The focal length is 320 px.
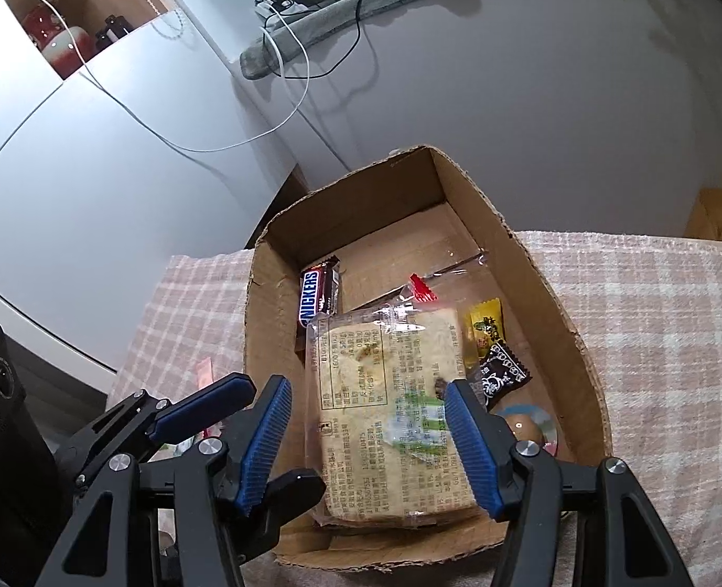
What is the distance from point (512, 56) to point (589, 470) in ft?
1.827

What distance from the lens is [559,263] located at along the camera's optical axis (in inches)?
7.75

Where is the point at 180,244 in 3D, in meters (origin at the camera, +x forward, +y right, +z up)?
(0.508, -0.322, 0.088)

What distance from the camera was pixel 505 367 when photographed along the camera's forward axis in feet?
0.546

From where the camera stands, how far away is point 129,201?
413 mm

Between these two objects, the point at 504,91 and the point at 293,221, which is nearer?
the point at 293,221

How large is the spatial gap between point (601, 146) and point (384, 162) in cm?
49.0

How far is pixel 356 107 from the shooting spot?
56.8 centimetres

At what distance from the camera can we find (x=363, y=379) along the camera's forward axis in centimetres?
15.3

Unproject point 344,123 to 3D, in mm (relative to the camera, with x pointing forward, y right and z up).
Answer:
(610, -35, 356)

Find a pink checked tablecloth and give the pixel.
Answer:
[677, 337]

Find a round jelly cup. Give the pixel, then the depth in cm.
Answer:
(525, 426), 13.7 cm

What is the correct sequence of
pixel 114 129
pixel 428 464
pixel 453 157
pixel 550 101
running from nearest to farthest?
pixel 428 464
pixel 114 129
pixel 550 101
pixel 453 157

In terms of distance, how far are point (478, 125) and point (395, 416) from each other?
1.835 feet

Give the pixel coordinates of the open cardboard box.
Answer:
(566,331)

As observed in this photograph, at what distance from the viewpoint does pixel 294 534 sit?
13.4cm

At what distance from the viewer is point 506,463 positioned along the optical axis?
68 millimetres

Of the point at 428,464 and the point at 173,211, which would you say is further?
the point at 173,211

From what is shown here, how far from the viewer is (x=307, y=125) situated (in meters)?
0.642

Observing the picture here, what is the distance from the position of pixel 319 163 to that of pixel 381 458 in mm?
727
